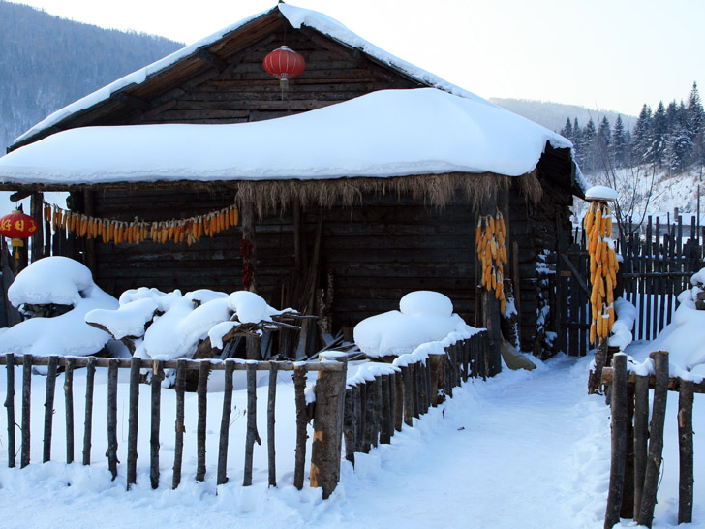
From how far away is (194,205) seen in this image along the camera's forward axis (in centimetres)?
1272

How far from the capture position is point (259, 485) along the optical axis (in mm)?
4371

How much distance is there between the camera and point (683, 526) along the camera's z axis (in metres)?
3.82

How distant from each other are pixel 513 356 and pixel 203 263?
6.07 metres

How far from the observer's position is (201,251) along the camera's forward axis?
12.8 m

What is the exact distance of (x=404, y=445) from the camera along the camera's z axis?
5.53 meters

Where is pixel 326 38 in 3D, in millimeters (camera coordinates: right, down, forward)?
(-466, -4102, 12083)

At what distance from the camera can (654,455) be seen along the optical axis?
375 cm

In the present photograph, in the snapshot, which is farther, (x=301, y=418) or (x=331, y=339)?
(x=331, y=339)

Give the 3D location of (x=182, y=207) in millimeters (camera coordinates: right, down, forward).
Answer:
(-3267, -1088, 12781)

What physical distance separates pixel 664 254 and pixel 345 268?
19.0ft

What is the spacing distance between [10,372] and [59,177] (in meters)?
5.82

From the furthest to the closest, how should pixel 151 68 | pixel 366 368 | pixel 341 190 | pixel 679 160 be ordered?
pixel 679 160, pixel 151 68, pixel 341 190, pixel 366 368

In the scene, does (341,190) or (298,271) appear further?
(298,271)

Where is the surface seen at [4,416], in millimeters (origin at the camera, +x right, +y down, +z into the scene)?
(-3631, 1581, 6923)

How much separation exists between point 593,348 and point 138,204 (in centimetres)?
973

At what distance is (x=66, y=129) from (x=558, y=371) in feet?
32.7

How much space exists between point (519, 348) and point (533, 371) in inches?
33.6

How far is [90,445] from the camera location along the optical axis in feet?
15.9

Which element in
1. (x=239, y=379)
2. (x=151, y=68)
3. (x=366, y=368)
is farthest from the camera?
(x=151, y=68)

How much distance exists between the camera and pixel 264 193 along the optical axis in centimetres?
997

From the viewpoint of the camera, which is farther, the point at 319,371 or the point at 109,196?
the point at 109,196

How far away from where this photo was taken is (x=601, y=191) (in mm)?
7830
